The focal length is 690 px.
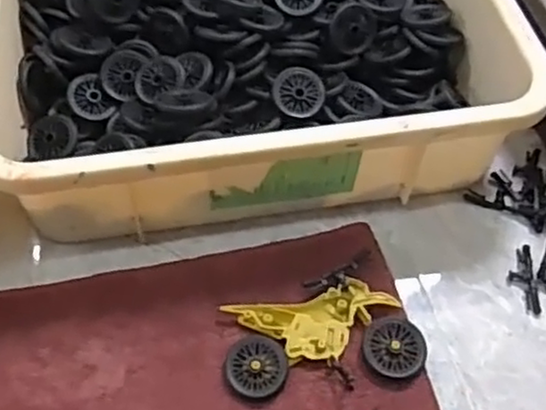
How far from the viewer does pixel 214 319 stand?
0.43 meters

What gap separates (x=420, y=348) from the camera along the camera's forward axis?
42.3cm

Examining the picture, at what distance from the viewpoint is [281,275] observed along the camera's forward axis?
0.44 m

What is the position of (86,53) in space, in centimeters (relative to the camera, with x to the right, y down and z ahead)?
(-13.6, -11.0, 49.8)

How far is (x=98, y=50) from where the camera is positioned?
0.50m

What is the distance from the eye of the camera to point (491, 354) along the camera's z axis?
17.34 inches

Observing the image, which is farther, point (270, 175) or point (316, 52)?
point (316, 52)

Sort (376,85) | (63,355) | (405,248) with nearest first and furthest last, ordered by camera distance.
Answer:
1. (63,355)
2. (405,248)
3. (376,85)

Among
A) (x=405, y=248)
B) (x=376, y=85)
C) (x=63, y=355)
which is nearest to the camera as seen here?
(x=63, y=355)

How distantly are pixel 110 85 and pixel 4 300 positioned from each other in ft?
0.55

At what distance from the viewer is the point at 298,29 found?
0.53 m

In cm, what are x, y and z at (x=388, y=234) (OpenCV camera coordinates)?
(7.9, 2.0, 48.4)

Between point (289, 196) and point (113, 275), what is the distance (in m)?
0.13

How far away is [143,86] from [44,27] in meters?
0.09

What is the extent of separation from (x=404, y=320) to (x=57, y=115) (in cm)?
27.7

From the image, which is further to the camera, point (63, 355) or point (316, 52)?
point (316, 52)

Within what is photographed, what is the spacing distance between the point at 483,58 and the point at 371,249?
165mm

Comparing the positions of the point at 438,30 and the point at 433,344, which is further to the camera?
the point at 438,30

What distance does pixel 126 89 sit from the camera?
498 millimetres

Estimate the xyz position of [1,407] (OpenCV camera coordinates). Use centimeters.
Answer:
(-15.9, 11.8, 40.0)

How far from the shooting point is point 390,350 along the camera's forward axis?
0.42 meters

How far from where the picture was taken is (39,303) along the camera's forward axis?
44.1 centimetres

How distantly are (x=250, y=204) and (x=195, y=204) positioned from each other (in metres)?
0.04
